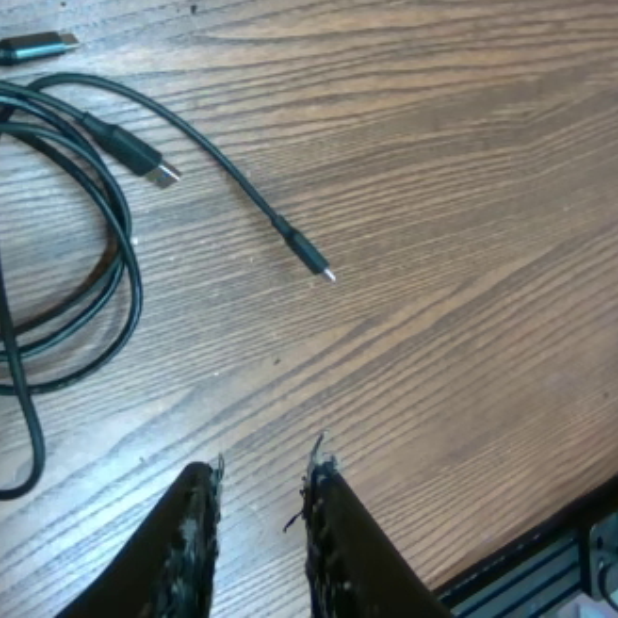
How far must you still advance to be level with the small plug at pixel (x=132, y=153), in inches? 7.6
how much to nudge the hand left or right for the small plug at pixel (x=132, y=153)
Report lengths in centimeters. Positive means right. -6.0
